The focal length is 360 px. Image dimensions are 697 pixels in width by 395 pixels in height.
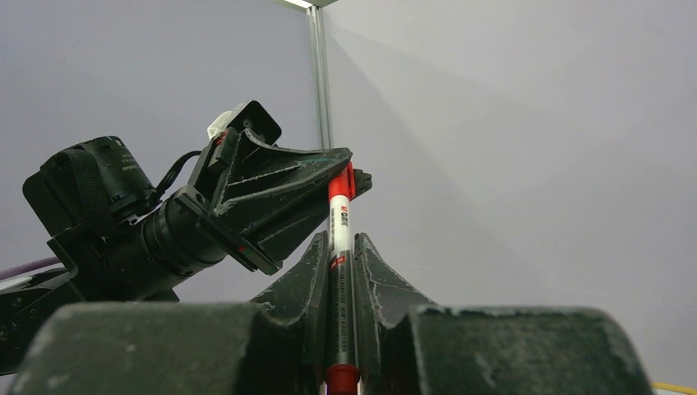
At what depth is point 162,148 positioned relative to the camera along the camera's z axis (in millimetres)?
698

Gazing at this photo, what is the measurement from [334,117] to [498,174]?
1.530 feet

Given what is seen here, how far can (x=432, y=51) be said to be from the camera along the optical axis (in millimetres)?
770

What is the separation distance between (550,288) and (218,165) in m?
0.688

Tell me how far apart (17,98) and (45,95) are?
0.035m

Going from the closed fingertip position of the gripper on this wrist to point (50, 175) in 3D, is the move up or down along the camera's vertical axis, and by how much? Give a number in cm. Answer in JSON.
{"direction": "up", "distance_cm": 3.2}

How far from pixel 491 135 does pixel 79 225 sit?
685 mm

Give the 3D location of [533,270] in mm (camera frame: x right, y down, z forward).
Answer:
(370, 141, 699)

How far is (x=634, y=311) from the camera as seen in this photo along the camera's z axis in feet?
1.976

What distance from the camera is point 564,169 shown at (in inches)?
25.18

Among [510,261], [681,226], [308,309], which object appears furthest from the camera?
[510,261]

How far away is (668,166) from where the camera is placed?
0.548 m

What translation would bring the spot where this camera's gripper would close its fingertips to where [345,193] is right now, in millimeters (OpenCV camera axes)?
(1, -19, 32)

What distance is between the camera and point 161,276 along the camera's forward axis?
9.82 inches

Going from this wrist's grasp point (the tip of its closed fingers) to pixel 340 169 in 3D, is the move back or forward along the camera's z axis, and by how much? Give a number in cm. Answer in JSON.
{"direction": "forward", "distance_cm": 4.2}

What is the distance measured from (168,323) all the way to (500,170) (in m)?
0.756

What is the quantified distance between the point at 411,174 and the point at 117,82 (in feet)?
2.063

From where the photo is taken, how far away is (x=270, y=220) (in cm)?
20.2

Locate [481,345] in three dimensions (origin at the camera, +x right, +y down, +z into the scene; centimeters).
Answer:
(1.2, 1.3, 3.2)

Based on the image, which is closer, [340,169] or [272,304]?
[272,304]

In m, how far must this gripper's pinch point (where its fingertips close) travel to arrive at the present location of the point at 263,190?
0.082

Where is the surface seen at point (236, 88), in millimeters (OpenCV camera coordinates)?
(-254, -254, 817)

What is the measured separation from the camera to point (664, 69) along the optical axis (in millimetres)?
534

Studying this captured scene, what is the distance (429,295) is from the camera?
0.862 m

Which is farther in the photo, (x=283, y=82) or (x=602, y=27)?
(x=283, y=82)

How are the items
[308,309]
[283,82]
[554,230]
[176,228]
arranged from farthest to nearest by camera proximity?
[283,82], [554,230], [176,228], [308,309]

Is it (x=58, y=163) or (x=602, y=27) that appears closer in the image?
(x=58, y=163)
